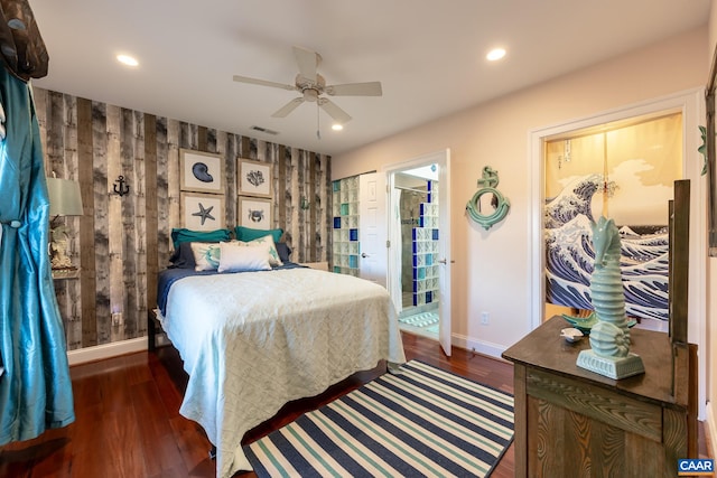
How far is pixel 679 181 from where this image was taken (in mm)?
738

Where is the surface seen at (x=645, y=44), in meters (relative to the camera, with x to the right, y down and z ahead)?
(1.94, -1.31, 1.96)

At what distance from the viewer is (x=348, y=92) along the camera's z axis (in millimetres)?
2025

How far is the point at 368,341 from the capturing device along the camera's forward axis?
2.22 meters

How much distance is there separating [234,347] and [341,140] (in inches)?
123

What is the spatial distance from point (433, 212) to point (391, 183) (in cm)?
139

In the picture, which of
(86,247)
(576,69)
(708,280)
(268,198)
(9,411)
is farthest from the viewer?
(268,198)

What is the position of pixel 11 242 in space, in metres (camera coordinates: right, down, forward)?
(-1.73, 0.02, 1.45)

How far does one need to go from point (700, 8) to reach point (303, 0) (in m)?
2.26

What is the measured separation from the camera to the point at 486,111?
9.18 feet

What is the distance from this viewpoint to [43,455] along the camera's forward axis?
1.57 m

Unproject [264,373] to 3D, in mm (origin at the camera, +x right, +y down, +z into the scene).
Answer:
(-536, 770, 1668)

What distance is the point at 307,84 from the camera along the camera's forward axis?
81.7 inches

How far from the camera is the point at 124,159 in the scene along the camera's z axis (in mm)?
2988

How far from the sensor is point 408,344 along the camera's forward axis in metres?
3.17

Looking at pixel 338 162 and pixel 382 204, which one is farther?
pixel 338 162

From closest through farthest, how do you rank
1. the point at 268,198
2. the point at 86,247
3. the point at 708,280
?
the point at 708,280 → the point at 86,247 → the point at 268,198

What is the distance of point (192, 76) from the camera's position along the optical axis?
2359mm

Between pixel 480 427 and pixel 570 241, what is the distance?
1789mm

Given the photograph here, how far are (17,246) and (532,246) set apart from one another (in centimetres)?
341

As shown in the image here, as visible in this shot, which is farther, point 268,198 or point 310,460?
point 268,198

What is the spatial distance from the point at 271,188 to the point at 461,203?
8.21 feet
